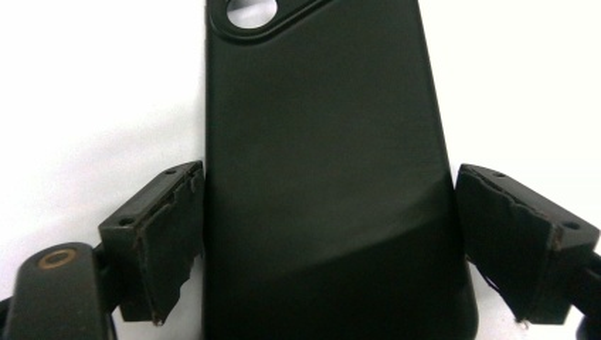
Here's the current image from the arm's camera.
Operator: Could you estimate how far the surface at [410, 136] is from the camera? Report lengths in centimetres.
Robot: 9.4 centimetres
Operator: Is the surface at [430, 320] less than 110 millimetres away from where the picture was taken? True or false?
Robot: true
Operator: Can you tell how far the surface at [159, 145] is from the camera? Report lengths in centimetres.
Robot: 12.4 centimetres
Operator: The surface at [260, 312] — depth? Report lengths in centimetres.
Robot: 8.8 centimetres
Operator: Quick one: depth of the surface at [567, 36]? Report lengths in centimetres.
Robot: 13.4 centimetres
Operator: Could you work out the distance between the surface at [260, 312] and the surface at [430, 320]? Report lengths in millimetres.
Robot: 47 millimetres
